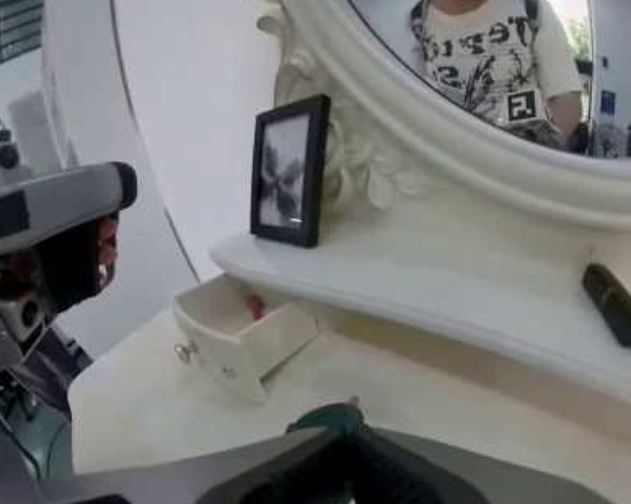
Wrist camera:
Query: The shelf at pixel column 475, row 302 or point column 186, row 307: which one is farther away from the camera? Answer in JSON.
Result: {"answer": "point column 186, row 307"}
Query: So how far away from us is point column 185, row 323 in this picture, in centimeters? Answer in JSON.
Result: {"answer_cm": 23.2}
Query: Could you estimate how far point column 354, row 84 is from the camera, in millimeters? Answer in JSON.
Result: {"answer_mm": 220}
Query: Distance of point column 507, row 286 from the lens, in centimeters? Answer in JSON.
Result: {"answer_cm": 15.9}
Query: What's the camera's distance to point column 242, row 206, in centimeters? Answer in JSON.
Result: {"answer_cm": 57.0}
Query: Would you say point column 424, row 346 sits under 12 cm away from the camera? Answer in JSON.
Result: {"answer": false}
